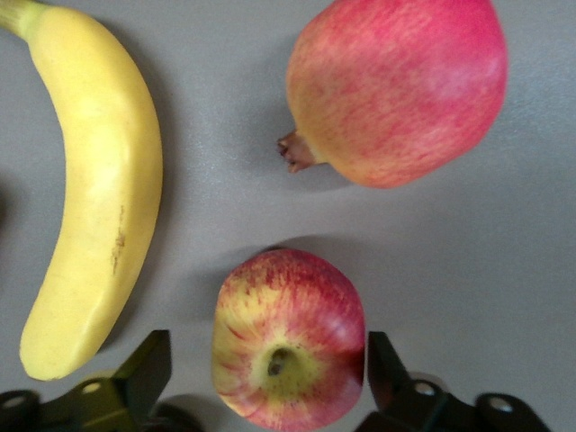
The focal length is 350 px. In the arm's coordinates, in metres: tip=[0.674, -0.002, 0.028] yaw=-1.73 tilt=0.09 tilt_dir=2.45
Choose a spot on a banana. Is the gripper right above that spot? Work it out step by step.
Banana: at (96, 87)
Going straight down, the gripper lands at: (269, 351)
Offset right in the picture ≈ -0.066 m
Offset up in the picture ≈ 0.120 m
Picture right, in the arm's axes = (cos(yaw), sin(yaw)) = (cos(-1.73), sin(-1.73)) = (-0.159, -0.987)
Picture up, in the arm's axes = (-sin(yaw), cos(yaw)) = (0.987, -0.159)
Move = offset right × picture right + offset up × picture up = -0.066 × (-0.159, -0.987) + 0.120 × (0.987, -0.159) = (0.129, 0.046) m
New position = tip + move = (0.674, -0.002) + (0.129, 0.046) = (0.803, 0.044) m
Length of the move = √(0.129² + 0.046²) = 0.137 m
Lined up (within 0.02 m)? 0.137 ≥ 0.02, so no
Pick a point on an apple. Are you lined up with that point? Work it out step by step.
Apple: at (289, 337)
Going straight down, the gripper lands at: (269, 351)
Offset right in the picture ≈ 0.011 m
Offset up in the picture ≈ 0.023 m
Picture right, in the arm's axes = (cos(yaw), sin(yaw)) = (cos(-1.73), sin(-1.73)) = (-0.159, -0.987)
Picture up, in the arm's axes = (-sin(yaw), cos(yaw)) = (0.987, -0.159)
Move = offset right × picture right + offset up × picture up = 0.011 × (-0.159, -0.987) + 0.023 × (0.987, -0.159) = (0.021, -0.015) m
New position = tip + move = (0.674, -0.002) + (0.021, -0.015) = (0.695, -0.017) m
Length of the move = √(0.021² + (-0.015)²) = 0.026 m
Lined up (within 0.02 m)? 0.026 ≥ 0.02, so no
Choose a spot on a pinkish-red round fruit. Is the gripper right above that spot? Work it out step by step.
Pinkish-red round fruit: at (397, 81)
Going straight down, the gripper lands at: (269, 351)
Offset right in the picture ≈ 0.046 m
Offset up in the picture ≈ 0.111 m
Picture right, in the arm's axes = (cos(yaw), sin(yaw)) = (cos(-1.73), sin(-1.73)) = (-0.159, -0.987)
Picture up, in the arm's axes = (-sin(yaw), cos(yaw)) = (0.987, -0.159)
Move = offset right × picture right + offset up × picture up = 0.046 × (-0.159, -0.987) + 0.111 × (0.987, -0.159) = (0.102, -0.063) m
New position = tip + move = (0.674, -0.002) + (0.102, -0.063) = (0.776, -0.065) m
Length of the move = √(0.102² + (-0.063)²) = 0.120 m
Lined up (within 0.02 m)? 0.120 ≥ 0.02, so no
